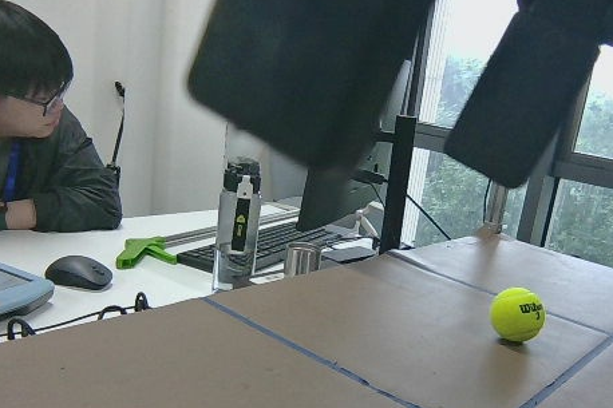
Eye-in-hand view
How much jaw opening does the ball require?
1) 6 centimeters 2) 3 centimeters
1
